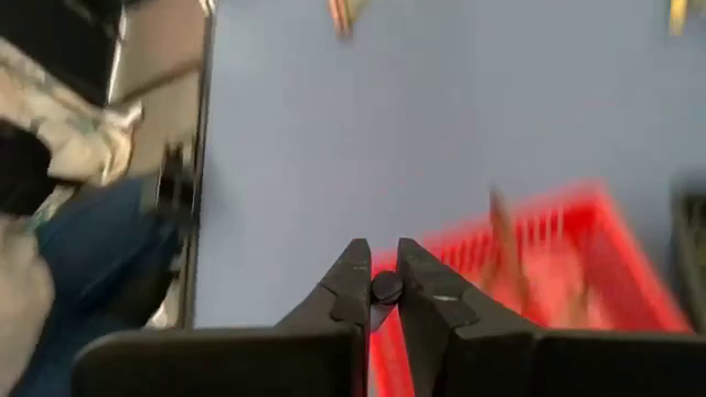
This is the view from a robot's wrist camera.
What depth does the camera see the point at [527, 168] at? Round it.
~11 inches
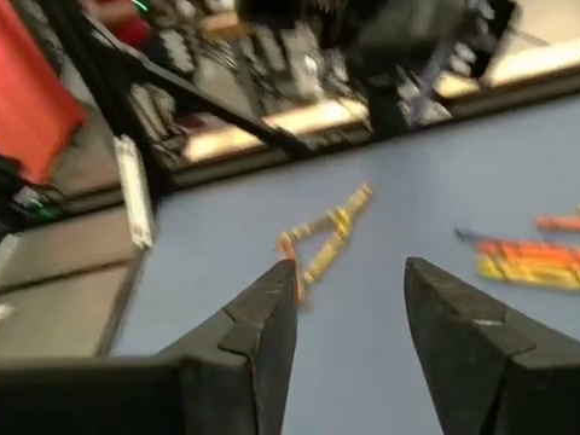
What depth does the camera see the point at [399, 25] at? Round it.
~8 inches
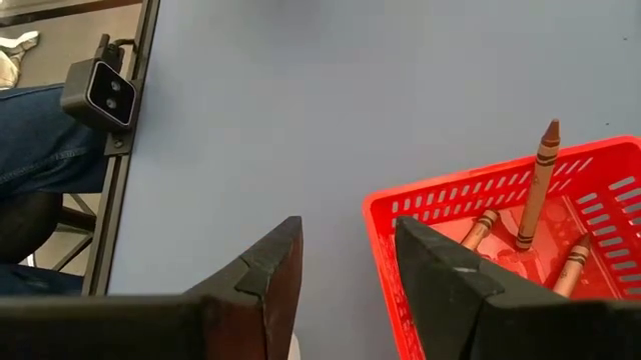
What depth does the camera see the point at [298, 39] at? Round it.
~12 inches
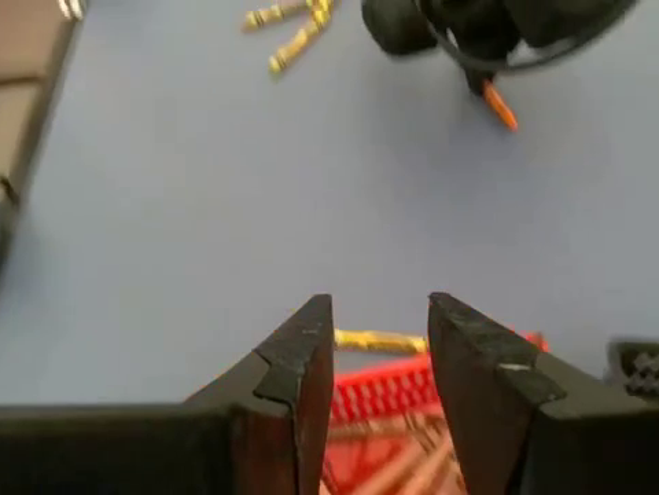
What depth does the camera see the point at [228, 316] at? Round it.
~12 inches
